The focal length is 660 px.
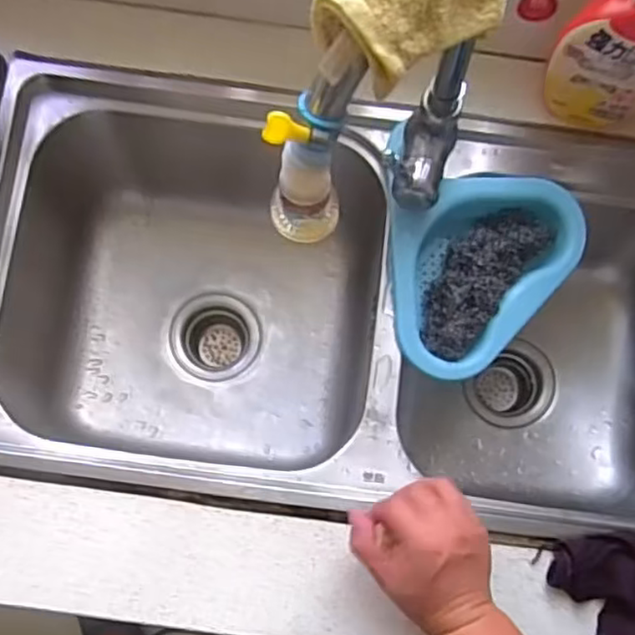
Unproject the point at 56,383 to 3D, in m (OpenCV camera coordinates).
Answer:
(-0.283, 0.077, 0.712)

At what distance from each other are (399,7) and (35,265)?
46.6 cm

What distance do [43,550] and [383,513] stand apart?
313mm

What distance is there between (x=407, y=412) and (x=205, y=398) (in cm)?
25.0

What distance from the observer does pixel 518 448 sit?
0.780m

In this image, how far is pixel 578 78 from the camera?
2.218 feet

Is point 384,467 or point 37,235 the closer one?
point 384,467

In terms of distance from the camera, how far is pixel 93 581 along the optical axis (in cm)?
56.5

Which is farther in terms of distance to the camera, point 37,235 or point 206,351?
point 206,351

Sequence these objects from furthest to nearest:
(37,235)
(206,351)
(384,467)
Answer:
(206,351) > (37,235) > (384,467)

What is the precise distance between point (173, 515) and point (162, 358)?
0.909 ft

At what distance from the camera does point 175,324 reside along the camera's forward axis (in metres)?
0.846

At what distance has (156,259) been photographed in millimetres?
856

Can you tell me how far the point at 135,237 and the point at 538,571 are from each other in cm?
59.9

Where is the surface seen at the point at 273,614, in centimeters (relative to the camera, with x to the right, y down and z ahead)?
(-4.0, 27.3, 56.4)

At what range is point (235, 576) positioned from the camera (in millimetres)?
572

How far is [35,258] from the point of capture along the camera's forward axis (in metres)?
0.681

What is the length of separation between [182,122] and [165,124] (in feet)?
0.064

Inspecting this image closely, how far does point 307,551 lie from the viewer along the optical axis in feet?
1.894

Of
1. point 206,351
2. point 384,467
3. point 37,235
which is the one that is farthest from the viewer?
point 206,351

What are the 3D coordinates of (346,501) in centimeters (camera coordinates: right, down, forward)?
(2.6, 17.4, 59.0)

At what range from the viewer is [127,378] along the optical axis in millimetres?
807
